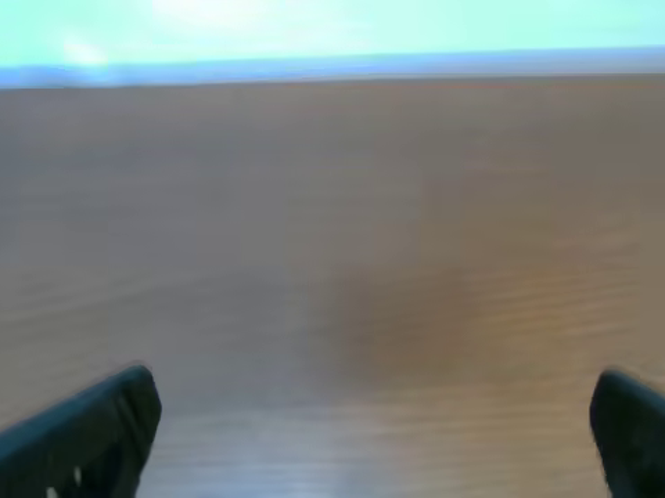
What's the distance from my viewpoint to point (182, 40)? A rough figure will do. about 50 centimeters
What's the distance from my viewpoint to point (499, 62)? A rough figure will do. about 54 centimeters
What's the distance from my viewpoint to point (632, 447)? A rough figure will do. about 8 centimeters
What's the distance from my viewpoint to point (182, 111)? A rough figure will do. about 51 centimeters
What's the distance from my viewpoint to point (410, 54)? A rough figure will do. about 53 centimeters
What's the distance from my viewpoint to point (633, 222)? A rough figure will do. about 44 centimeters
